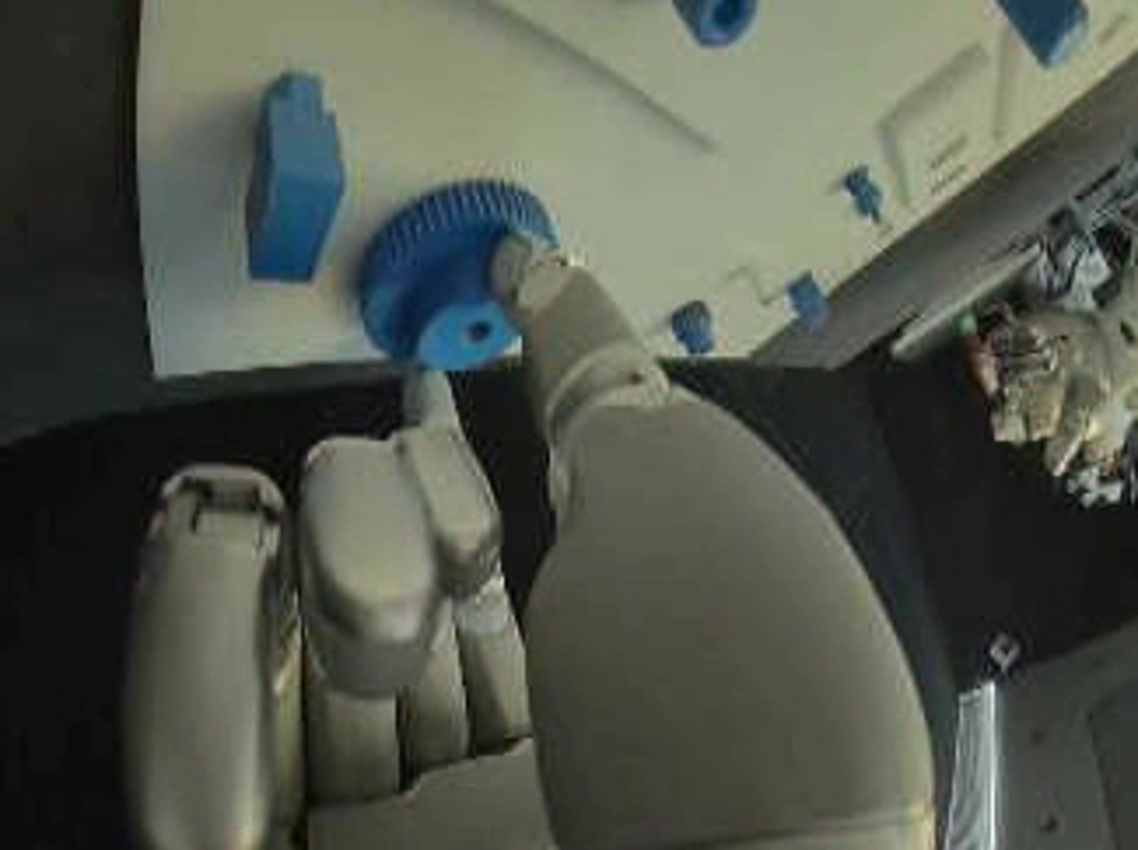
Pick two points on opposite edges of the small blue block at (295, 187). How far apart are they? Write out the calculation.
Real size ≈ 3.2 cm
Edges: (295, 75), (295, 281)
Apparent size = 281 − 75 = 206 px
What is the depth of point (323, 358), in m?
0.152
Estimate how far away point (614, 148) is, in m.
0.120
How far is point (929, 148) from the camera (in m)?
0.152
